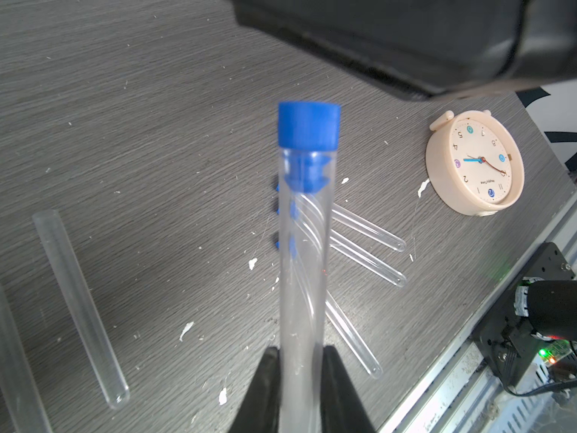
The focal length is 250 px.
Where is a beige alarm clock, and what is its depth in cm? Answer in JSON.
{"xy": [474, 164], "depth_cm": 31.5}
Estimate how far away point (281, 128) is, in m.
0.069
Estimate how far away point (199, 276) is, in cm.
22.4
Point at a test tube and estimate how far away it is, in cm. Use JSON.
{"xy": [48, 224], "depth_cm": 20.0}
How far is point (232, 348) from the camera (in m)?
0.219
